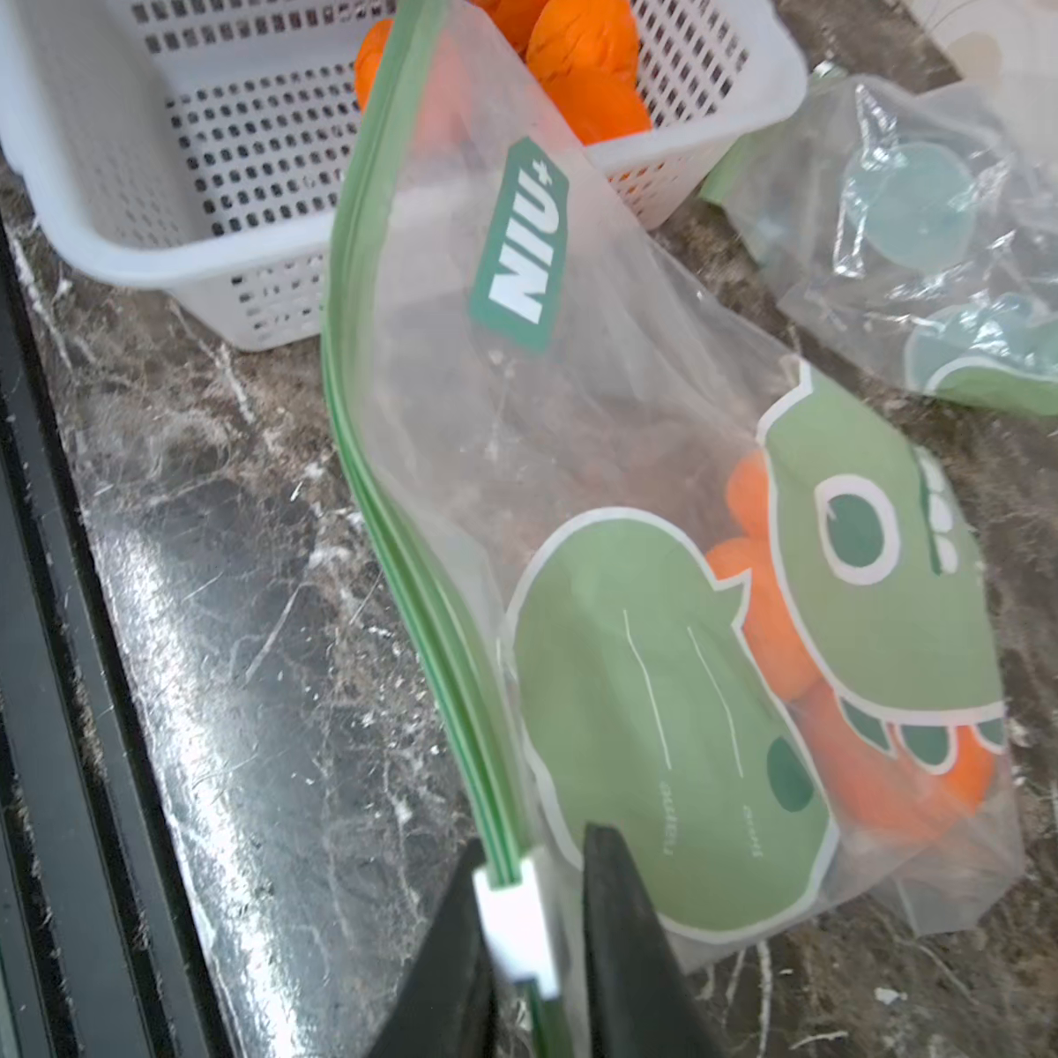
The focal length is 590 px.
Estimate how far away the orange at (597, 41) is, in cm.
34.3
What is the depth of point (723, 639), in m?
0.18
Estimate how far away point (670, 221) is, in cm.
39.7
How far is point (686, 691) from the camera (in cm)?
16.0
